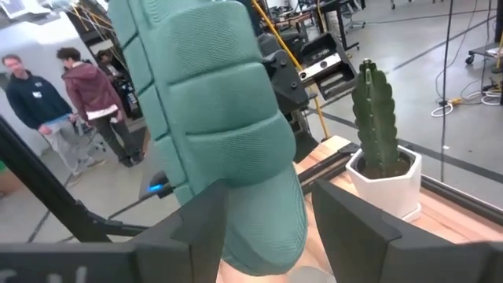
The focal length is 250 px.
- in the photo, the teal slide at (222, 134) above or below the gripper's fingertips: Above
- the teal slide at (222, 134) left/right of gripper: Left
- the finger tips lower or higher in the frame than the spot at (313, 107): Lower
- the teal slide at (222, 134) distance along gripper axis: 0.009 meters
